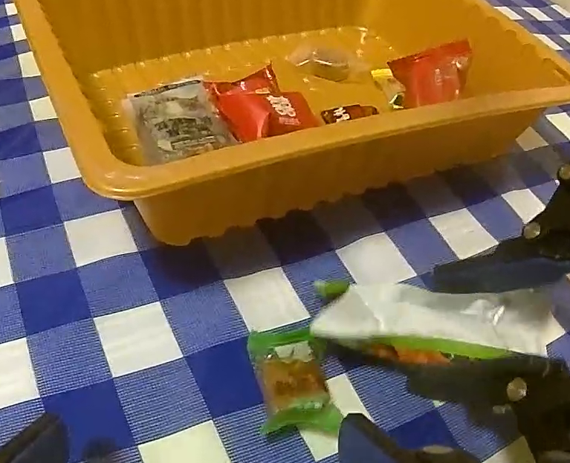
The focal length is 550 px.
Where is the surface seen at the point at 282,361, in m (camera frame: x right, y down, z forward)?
(0.000, 0.046, 0.192)

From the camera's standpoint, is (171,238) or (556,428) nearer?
(556,428)

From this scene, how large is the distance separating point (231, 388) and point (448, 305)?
9.0cm

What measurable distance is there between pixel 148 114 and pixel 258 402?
0.154 m

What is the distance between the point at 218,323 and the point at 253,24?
23.6 centimetres

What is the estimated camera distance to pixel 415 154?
25.9 cm

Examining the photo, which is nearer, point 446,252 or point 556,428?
point 556,428

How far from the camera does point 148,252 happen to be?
0.233m

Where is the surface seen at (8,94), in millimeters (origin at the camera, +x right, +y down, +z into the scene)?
(-164, -87, 300)

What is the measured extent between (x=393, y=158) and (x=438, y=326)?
0.086 meters

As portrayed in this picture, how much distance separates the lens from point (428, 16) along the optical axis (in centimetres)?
35.9

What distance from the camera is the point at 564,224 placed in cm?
18.0

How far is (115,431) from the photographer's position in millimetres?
175

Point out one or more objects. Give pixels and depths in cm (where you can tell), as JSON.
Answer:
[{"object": "orange plastic tray", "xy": [294, 204], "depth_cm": 25.1}, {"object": "grey packet", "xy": [179, 122], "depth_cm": 26.1}, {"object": "clear-wrapped sweet", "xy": [324, 63]}, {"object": "pouch", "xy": [428, 323], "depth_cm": 20.1}]

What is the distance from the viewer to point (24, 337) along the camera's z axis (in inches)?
7.59

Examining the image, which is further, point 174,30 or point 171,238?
point 174,30

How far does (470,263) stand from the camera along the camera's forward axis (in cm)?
20.5

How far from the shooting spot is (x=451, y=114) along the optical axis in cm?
22.3
